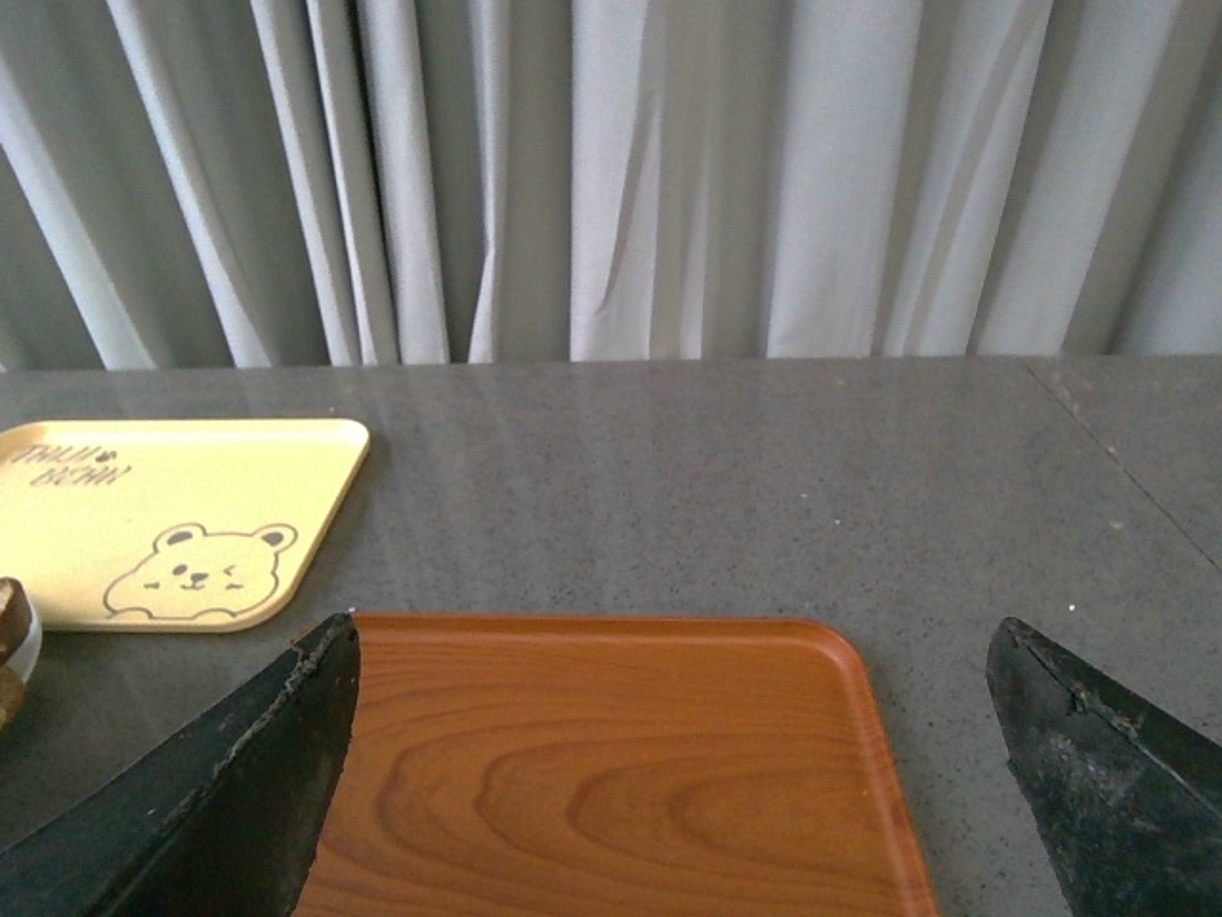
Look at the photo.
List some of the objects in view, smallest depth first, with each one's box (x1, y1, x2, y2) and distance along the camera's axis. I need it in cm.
brown wooden tray: [298, 615, 938, 917], 35.9 cm
brown and white object: [0, 577, 42, 730], 36.9 cm
yellow bear tray: [0, 418, 369, 632], 52.1 cm
gray curtain: [0, 0, 1222, 369], 63.1 cm

